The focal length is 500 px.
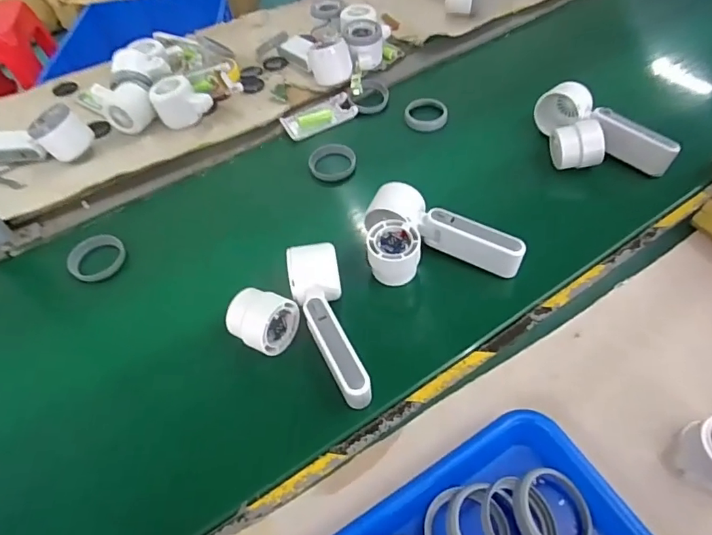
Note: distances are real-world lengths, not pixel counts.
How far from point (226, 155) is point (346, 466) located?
457 mm

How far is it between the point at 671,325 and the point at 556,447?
194 millimetres

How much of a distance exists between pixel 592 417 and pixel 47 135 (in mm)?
728

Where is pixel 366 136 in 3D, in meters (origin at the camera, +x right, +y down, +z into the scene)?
(0.015, -0.192, 0.719)

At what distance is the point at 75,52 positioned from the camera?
215.8cm

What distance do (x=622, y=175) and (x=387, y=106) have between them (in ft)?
1.120

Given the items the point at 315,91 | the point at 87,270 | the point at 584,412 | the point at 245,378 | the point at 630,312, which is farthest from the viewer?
the point at 315,91

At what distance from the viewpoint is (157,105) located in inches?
27.62

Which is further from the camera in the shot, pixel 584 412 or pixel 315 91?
pixel 315 91

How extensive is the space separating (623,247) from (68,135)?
71.1cm

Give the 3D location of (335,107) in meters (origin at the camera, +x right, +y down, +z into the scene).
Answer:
(-0.030, -0.239, 0.733)

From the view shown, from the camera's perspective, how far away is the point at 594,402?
1.447 feet

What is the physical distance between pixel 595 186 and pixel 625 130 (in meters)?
0.080

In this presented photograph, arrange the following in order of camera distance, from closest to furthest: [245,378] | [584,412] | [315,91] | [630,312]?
1. [584,412]
2. [630,312]
3. [245,378]
4. [315,91]

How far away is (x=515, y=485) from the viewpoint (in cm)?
37.3

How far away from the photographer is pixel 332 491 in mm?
402

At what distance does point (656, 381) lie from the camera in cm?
45.2

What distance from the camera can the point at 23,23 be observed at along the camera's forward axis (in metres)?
2.112

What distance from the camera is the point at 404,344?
59.2 centimetres

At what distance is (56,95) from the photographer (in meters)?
0.827

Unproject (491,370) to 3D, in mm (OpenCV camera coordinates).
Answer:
(124, 94, 456)

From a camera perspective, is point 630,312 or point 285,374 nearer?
point 630,312

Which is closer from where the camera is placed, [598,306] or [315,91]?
[598,306]
